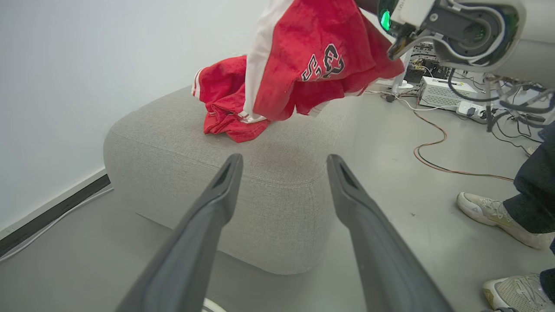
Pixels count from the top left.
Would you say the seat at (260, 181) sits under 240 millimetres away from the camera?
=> no
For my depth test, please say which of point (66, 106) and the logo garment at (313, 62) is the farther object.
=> Farther: point (66, 106)
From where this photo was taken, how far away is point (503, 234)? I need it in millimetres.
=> It's 632 millimetres away.
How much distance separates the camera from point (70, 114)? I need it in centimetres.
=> The camera is 57.2 centimetres from point (70, 114).
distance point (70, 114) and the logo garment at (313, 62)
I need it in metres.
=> They're about 0.711 metres apart.
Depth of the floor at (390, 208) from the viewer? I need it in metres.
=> 0.701 metres.
